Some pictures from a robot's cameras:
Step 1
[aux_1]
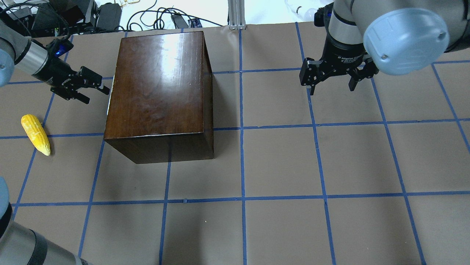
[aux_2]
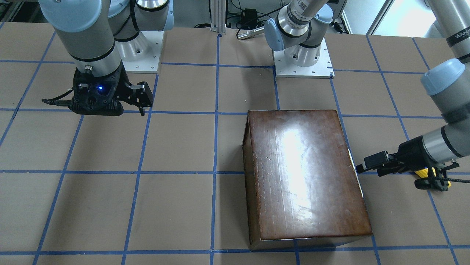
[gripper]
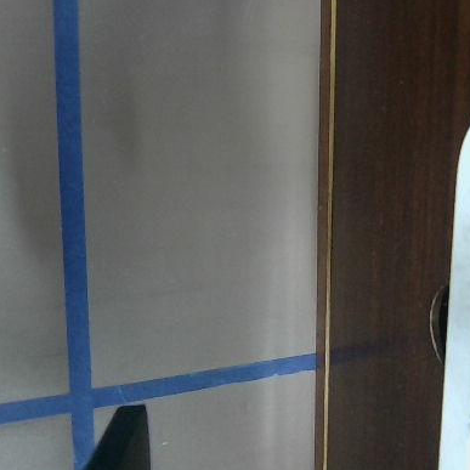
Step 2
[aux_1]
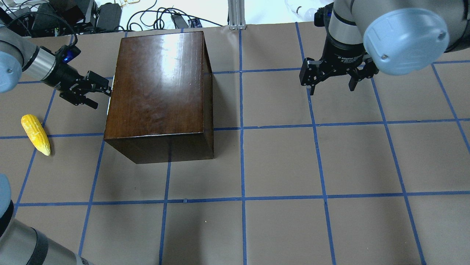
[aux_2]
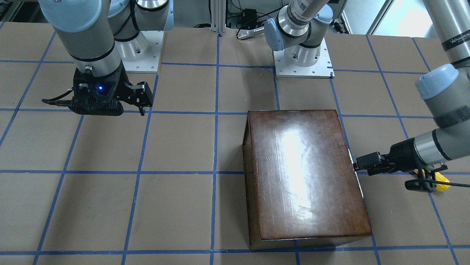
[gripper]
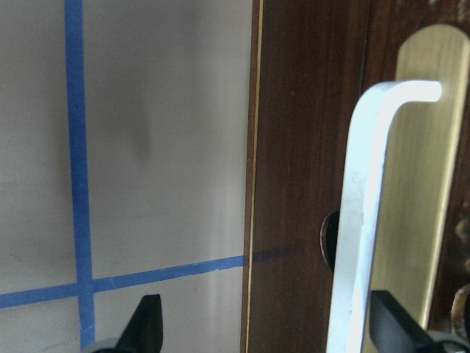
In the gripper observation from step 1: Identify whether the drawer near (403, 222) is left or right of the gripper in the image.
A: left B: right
B
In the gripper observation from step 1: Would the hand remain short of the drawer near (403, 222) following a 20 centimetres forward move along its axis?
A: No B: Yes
A
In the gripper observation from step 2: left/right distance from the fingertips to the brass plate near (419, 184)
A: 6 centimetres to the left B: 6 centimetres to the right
B
